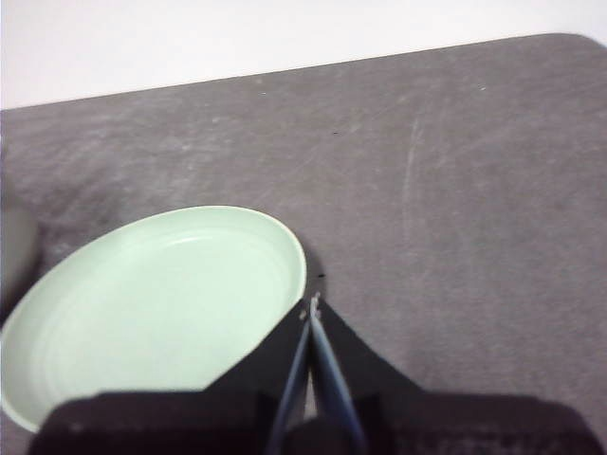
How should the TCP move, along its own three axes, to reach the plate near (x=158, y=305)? left: 10.8 centimeters, down: 9.1 centimeters, forward: 14.9 centimeters
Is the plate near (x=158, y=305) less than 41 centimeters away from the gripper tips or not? yes
